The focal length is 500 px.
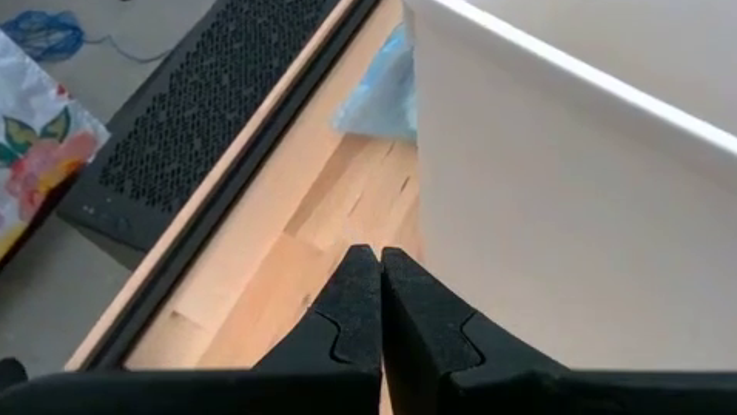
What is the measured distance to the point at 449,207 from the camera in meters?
0.253

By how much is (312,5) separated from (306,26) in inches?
2.21

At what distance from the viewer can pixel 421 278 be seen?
0.089 meters

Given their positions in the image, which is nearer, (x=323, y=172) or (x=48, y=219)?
(x=323, y=172)

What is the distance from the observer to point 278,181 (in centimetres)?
46.5

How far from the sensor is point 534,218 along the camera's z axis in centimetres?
20.9

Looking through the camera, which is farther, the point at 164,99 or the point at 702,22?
the point at 164,99

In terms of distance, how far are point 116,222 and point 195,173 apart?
0.451 ft

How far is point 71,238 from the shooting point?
1.323 meters

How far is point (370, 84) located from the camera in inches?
17.48

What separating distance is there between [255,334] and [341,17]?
1.125 ft

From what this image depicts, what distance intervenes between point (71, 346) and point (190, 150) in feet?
2.430

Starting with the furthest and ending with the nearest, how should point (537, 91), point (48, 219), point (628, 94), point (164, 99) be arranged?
1. point (48, 219)
2. point (164, 99)
3. point (537, 91)
4. point (628, 94)

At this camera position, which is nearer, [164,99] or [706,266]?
[706,266]

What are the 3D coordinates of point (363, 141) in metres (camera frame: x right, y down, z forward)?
(-0.006, -0.064, 0.481)

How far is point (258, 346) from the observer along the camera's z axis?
0.396 metres

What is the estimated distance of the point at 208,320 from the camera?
0.407 meters

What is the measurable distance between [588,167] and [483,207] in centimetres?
6.8

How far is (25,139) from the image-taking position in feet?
3.538

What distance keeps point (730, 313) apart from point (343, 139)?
0.357 metres

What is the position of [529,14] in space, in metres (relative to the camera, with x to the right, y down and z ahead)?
(0.088, -0.106, 0.274)

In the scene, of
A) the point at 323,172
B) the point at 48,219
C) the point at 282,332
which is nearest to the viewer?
the point at 282,332

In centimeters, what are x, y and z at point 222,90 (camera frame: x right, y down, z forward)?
(-25.3, -20.3, 84.5)
